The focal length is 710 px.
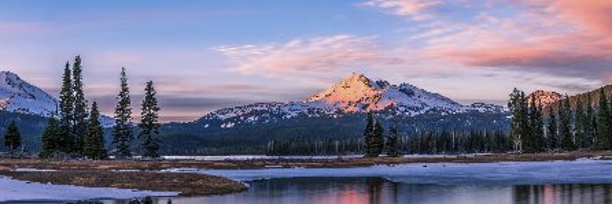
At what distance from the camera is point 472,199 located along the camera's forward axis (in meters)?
51.6

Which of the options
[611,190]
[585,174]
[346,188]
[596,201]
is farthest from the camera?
[585,174]

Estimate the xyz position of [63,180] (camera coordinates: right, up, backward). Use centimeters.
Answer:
(-2092, -676, -6134)

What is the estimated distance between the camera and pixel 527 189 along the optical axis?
198 ft

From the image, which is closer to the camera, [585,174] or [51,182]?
[51,182]

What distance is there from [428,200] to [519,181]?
24.7 m

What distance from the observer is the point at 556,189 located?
197 ft

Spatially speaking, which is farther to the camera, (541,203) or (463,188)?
(463,188)

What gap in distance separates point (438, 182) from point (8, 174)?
42372 mm

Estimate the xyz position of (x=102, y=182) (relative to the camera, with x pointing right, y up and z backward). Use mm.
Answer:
(-17217, -6846, -60023)

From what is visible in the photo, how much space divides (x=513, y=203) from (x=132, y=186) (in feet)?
99.3

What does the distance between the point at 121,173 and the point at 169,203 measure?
21267mm

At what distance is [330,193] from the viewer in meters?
60.1

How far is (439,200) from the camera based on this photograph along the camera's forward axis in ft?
166

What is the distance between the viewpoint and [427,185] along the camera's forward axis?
6755 cm

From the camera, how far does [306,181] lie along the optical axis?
7912 centimetres

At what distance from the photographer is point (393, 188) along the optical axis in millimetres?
65339

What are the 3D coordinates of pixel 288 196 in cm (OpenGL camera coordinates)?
(-137, -755, -5669)

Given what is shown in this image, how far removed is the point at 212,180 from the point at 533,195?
28.8m

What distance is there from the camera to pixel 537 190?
193 ft

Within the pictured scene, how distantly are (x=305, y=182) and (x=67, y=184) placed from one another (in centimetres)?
2622

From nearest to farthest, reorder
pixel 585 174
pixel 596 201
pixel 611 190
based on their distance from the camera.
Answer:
pixel 596 201, pixel 611 190, pixel 585 174

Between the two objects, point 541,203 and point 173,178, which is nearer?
point 541,203
